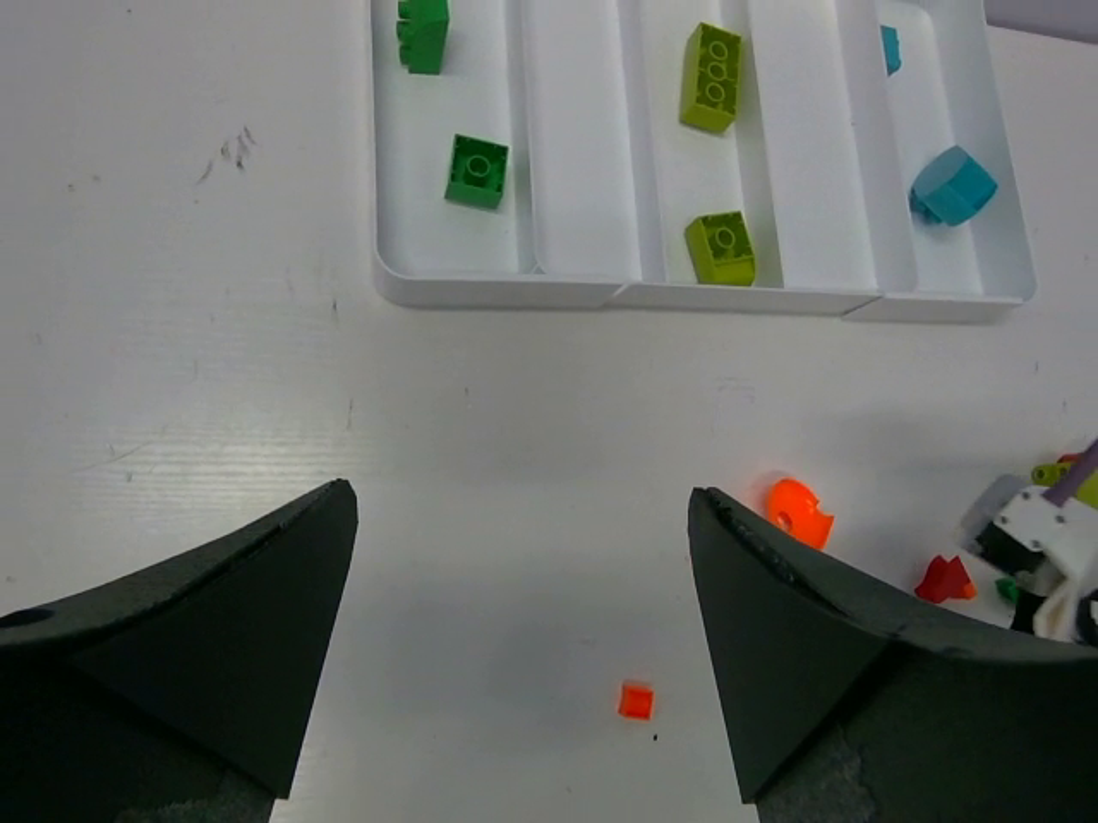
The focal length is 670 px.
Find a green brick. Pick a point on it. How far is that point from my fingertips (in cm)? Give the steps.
Where the fingertips would meet: pixel (520, 495), depth ≈ 14.9 cm
Green brick: pixel (714, 50), depth ≈ 44.8 cm
Forward = object depth − fingertip depth = 44.8 − 14.9 = 29.9 cm
Right of the fingertips ≈ 11.9 cm
Down from the fingertips ≈ -26.4 cm
Total distance = √(forward² + right² + down²) = √(29.9² + 11.9² + (-26.4)²) = 41.6 cm
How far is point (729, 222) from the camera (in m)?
0.43
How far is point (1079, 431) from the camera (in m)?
0.51
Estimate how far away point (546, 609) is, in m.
0.38
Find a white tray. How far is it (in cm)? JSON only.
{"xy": [570, 81], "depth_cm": 43.3}
